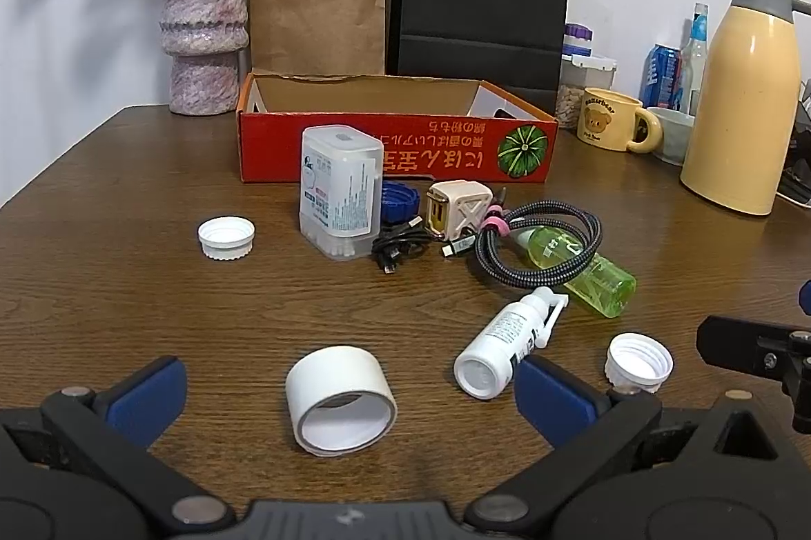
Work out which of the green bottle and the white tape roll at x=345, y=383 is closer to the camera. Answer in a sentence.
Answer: It looks like the white tape roll is nearer.
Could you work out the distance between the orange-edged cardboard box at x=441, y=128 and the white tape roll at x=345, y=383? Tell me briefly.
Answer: Somewhere around 14 in.
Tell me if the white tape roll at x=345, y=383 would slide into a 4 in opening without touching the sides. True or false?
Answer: true
